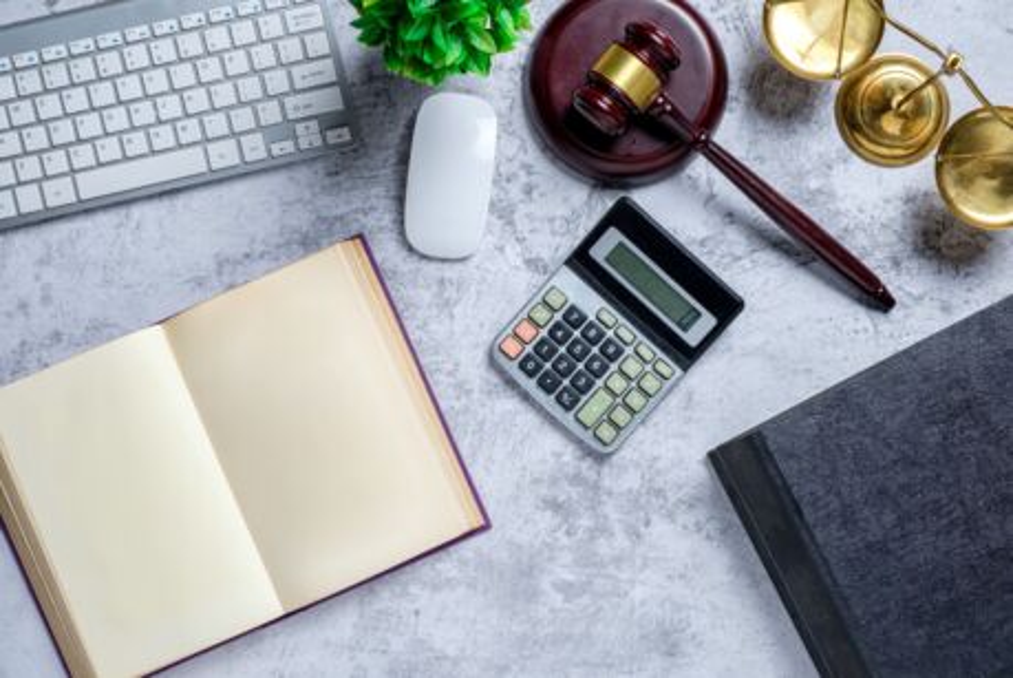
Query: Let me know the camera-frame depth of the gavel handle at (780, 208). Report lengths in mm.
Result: Approximately 1312 millimeters
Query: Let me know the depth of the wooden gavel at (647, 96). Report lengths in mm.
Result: Approximately 1291 millimeters
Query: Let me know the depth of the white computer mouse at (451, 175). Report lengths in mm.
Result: Approximately 1327 millimeters
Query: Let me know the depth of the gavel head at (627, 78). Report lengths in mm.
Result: Approximately 1280 millimeters
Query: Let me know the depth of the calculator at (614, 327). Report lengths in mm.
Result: Approximately 1334 millimeters
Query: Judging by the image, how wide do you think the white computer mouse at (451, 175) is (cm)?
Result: Approximately 5.6 centimeters
